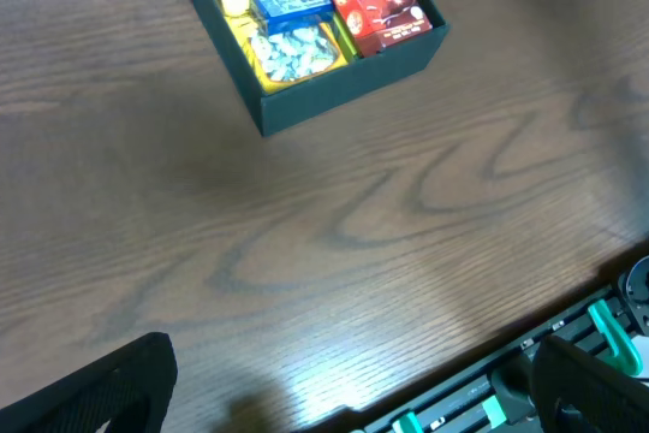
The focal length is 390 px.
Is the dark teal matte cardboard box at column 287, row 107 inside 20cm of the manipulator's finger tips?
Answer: No
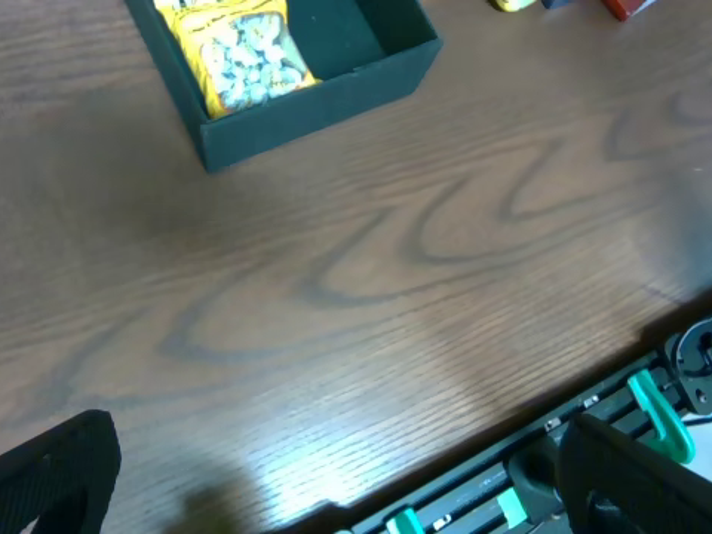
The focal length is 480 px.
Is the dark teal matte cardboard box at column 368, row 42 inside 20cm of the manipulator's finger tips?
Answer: No
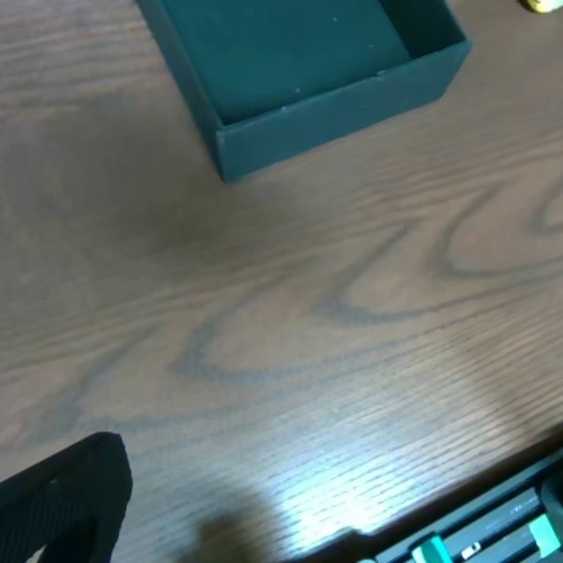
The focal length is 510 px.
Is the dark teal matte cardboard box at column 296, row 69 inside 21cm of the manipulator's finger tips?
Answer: No
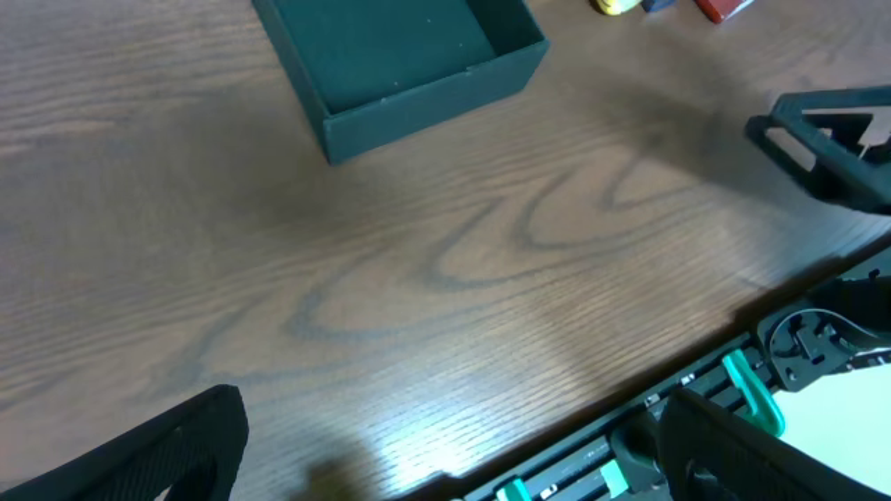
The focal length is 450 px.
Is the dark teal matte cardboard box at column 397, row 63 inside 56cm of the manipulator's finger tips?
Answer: Yes
